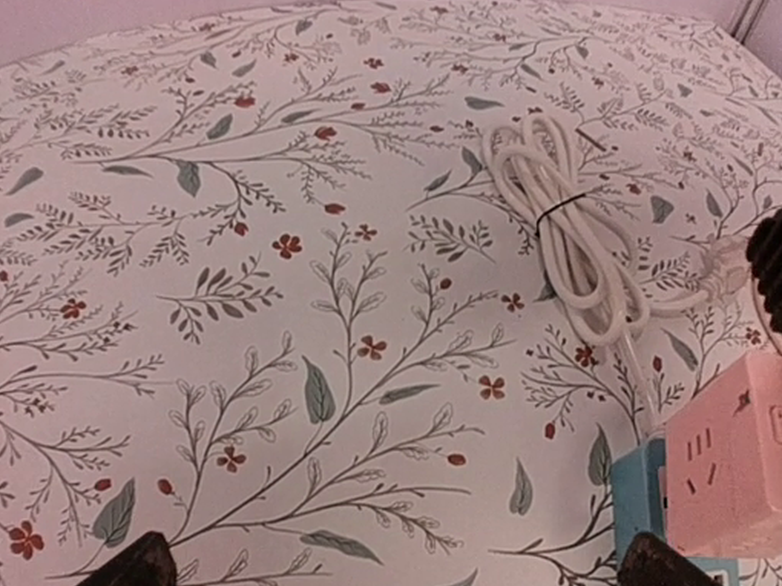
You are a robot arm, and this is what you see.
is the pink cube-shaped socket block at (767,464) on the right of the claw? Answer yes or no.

Yes.

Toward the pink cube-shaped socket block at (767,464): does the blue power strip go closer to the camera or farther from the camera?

Closer.

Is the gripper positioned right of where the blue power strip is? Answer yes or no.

No.

